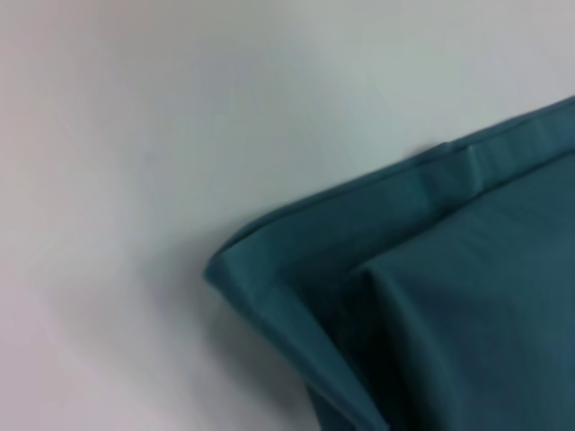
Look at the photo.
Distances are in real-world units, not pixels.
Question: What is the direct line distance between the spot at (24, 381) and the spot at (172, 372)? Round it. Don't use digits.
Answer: five centimetres

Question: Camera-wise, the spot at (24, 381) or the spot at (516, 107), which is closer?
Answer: the spot at (24, 381)

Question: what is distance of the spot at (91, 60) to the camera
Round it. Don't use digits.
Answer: twenty-three centimetres

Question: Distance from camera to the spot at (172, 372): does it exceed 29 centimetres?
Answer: no

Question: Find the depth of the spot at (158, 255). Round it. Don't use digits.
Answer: twenty-one centimetres

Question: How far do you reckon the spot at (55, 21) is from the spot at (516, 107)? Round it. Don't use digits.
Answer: twenty-six centimetres

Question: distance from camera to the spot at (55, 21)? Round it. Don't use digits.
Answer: twenty-three centimetres

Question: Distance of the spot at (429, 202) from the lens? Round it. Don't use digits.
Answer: twenty-eight centimetres

